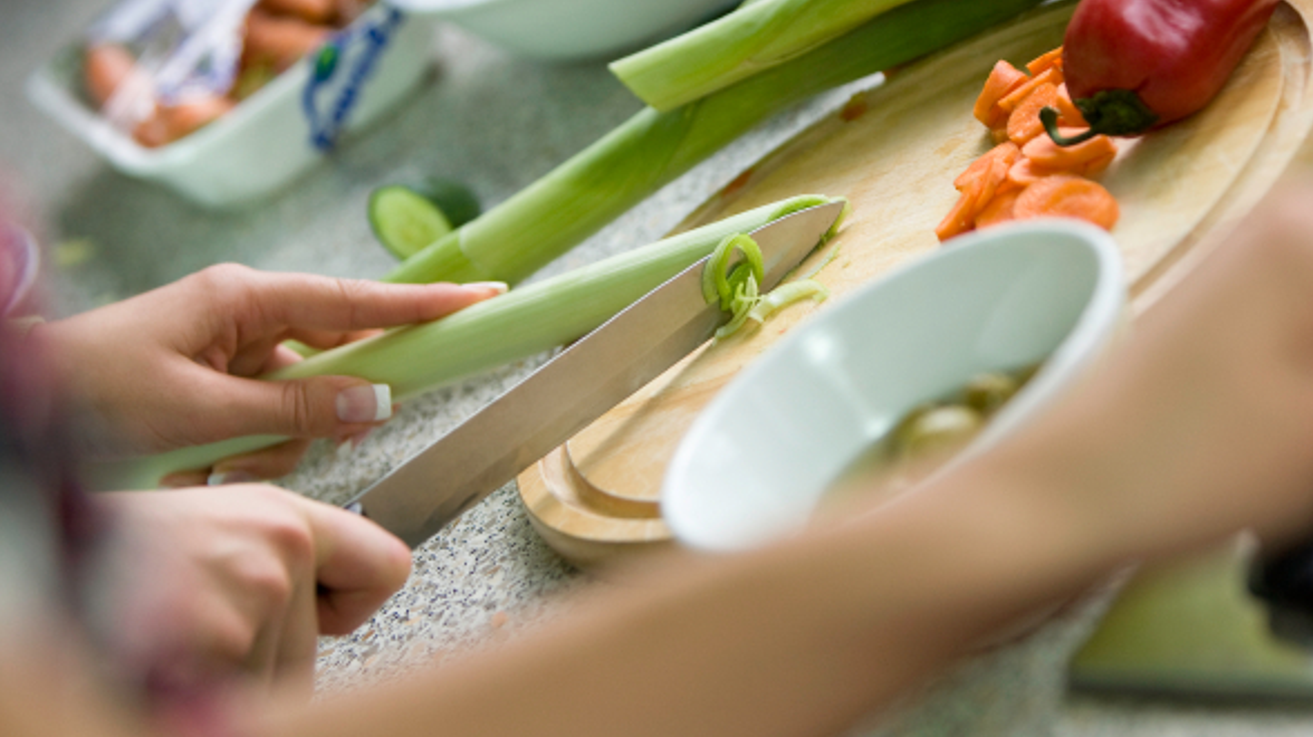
Work out how far the small white bowl at pixel (892, 371) is from the camera's viewpoint. (in centimeters) -> Somewhere near 54.0 cm.
Estimate the true distance between the small white bowl at pixel (892, 371) and the red bell pepper at pixel (1166, 21). (in centimeters) -> roughly 15.2 cm
Please, the length of the small white bowl at pixel (892, 371) (centimeters)? -> Maybe 14.9 cm.
distance camera the leek at pixel (485, 329)
(in centimeters) -> About 69.1 cm.
the depth at the red bell pepper at pixel (1166, 21) (centimeters)? -> The depth is 59.1 cm.
